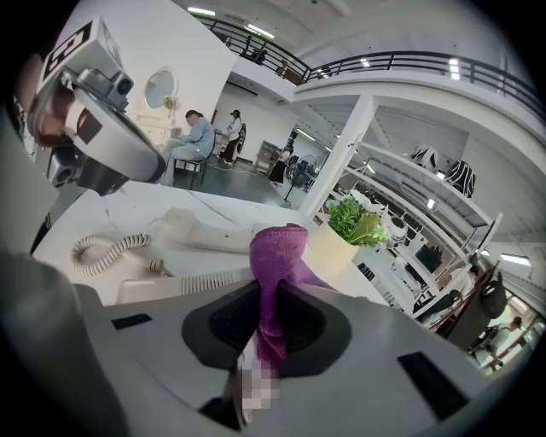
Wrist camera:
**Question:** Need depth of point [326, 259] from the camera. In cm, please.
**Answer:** I'd say 28.8 cm.

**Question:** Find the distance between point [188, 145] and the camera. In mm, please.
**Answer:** Looks like 1359 mm.

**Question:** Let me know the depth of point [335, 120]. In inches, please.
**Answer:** It's 120.1 in away.

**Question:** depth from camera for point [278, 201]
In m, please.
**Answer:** The camera is 3.020 m from point [278, 201].

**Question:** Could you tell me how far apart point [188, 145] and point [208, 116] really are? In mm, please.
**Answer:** Roughly 656 mm.

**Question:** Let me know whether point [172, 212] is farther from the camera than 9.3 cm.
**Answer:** Yep

